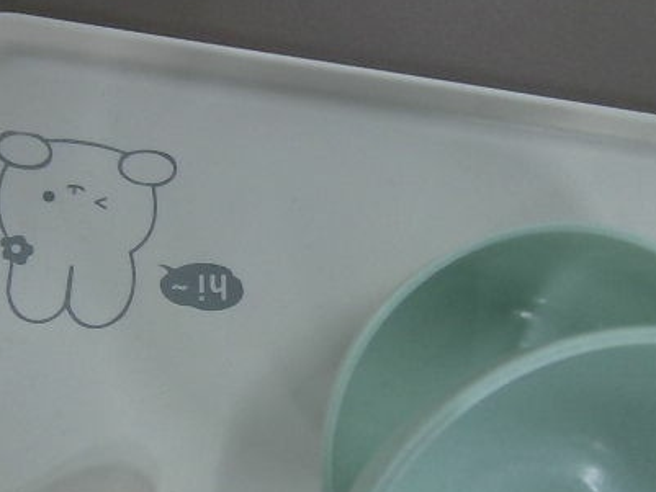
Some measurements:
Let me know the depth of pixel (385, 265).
about 27 cm
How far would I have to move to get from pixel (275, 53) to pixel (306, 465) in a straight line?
about 14 cm
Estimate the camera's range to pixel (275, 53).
about 26 cm
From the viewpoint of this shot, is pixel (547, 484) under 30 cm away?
yes
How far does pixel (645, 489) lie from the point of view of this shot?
about 21 cm
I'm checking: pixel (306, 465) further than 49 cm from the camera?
no
